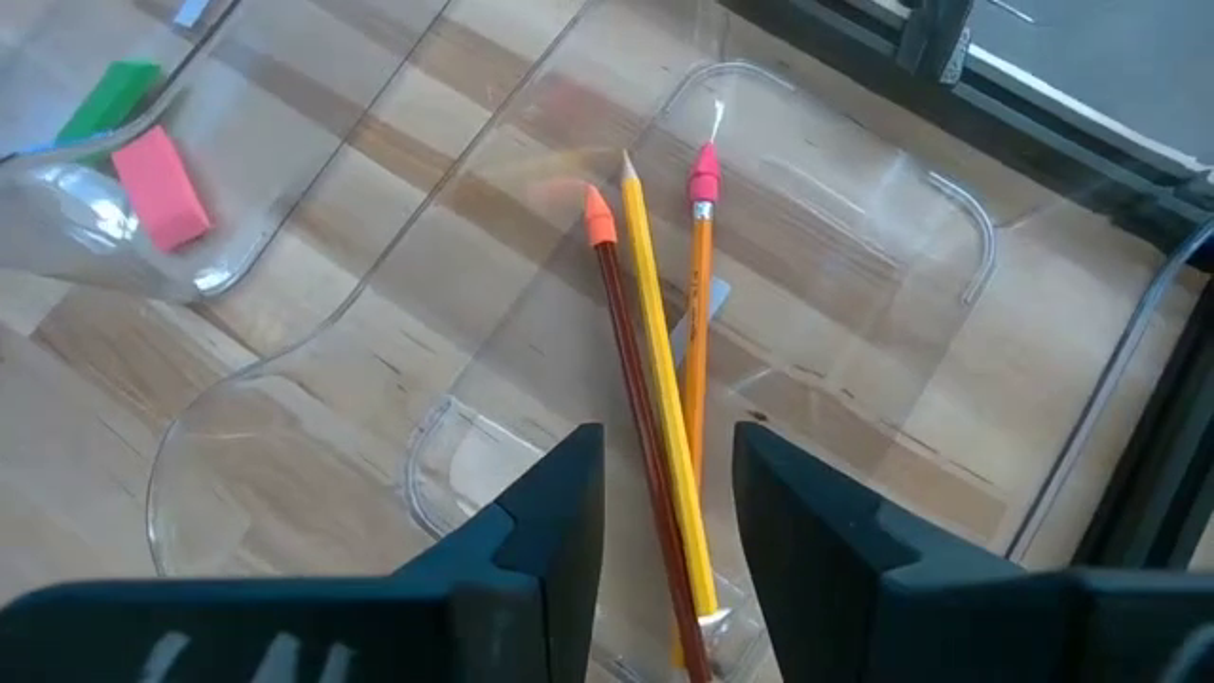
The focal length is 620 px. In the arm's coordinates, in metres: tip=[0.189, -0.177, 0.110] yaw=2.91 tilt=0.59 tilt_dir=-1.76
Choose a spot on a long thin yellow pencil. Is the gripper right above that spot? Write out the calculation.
Long thin yellow pencil: pixel (689, 515)
Going straight down, the gripper lands at: (658, 471)
Error right in the picture ≈ 0.010 m
Error up in the picture ≈ -0.015 m
Picture right, in the arm's axes = (cos(yaw), sin(yaw)) = (cos(2.91), sin(2.91)) = (-0.973, 0.230)
Picture up, in the arm's axes = (-sin(yaw), cos(yaw)) = (-0.230, -0.973)
Move = error right · picture right + error up · picture up = 0.010 · (-0.973, 0.230) + (-0.015) · (-0.230, -0.973) = (-0.006, 0.017) m
Target = tip + move = (0.189, -0.177) + (-0.006, 0.017) = (0.183, -0.160) m
Distance to move = √((-0.006)² + 0.017²) = 0.018 m
Lined up (within 0.02 m)? 0.018 < 0.02, so yes
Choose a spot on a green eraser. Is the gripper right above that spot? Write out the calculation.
Green eraser: pixel (133, 76)
Going straight down, the gripper lands at: (658, 471)
Error right in the picture ≈ -0.217 m
Error up in the picture ≈ 0.161 m
Picture right, in the arm's axes = (cos(yaw), sin(yaw)) = (cos(2.91), sin(2.91)) = (-0.973, 0.230)
Picture up, in the arm's axes = (-sin(yaw), cos(yaw)) = (-0.230, -0.973)
Move = error right · picture right + error up · picture up = -0.217 · (-0.973, 0.230) + 0.161 · (-0.230, -0.973) = (0.174, -0.207) m
Target = tip + move = (0.189, -0.177) + (0.174, -0.207) = (0.363, -0.384) m
Distance to move = √(0.174² + (-0.207)²) = 0.270 m
Lined up (within 0.02 m)? 0.270 ≥ 0.02, so no
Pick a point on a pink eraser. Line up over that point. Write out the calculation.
Pink eraser: pixel (171, 211)
Going straight down, the gripper lands at: (658, 471)
Error right in the picture ≈ -0.193 m
Error up in the picture ≈ 0.101 m
Picture right, in the arm's axes = (cos(yaw), sin(yaw)) = (cos(2.91), sin(2.91)) = (-0.973, 0.230)
Picture up, in the arm's axes = (-sin(yaw), cos(yaw)) = (-0.230, -0.973)
Move = error right · picture right + error up · picture up = -0.193 · (-0.973, 0.230) + 0.101 · (-0.230, -0.973) = (0.165, -0.143) m
Target = tip + move = (0.189, -0.177) + (0.165, -0.143) = (0.354, -0.320) m
Distance to move = √(0.165² + (-0.143)²) = 0.218 m
Lined up before the move (within 0.02 m)? 0.218 ≥ 0.02, so no
